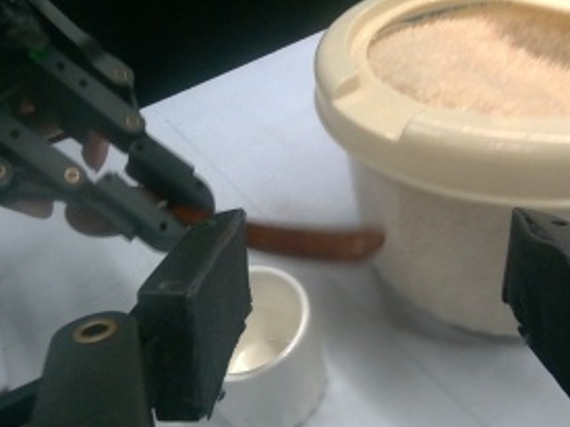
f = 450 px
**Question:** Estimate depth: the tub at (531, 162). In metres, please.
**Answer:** 0.141

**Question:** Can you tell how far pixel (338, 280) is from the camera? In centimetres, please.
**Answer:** 30.5

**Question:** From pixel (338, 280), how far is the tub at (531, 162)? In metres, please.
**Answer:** 0.182

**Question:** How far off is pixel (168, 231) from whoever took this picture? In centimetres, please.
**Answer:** 17.8

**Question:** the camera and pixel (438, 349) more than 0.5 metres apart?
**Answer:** no

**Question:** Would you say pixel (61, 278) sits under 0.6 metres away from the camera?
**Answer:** yes

